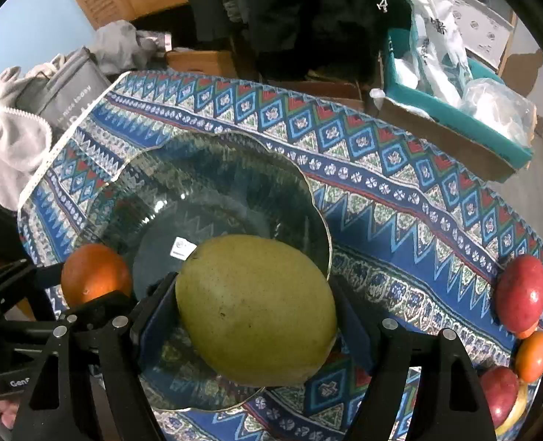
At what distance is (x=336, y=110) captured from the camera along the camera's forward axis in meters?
0.23

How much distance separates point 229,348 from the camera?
7.3 cm

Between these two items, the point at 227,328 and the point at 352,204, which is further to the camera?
the point at 352,204

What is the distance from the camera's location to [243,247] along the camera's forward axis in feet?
0.30

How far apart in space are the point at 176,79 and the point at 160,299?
0.35 metres

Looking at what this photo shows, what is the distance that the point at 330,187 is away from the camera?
0.20 meters

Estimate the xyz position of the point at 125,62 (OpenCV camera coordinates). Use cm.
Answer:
(-47.1, -52.3, 49.9)

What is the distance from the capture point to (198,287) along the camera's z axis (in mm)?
83

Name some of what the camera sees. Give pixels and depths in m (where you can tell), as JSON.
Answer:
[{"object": "green mango", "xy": [255, 311], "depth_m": 0.075}, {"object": "grey bag", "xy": [68, 89]}, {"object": "grey garment", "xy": [9, 137]}, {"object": "teal box", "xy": [460, 126]}]

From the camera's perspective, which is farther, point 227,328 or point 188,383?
point 188,383

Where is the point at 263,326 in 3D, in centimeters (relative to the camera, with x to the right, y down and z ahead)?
(-0.2, 3.7, 7.3)

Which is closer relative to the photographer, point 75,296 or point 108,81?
point 75,296

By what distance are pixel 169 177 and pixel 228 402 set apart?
241 millimetres

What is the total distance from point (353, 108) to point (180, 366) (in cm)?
63.0

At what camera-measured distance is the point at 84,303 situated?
0.333 feet

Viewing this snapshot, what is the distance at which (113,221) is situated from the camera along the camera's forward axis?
220 millimetres

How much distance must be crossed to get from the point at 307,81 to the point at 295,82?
0.04 meters

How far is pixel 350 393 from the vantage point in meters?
0.13
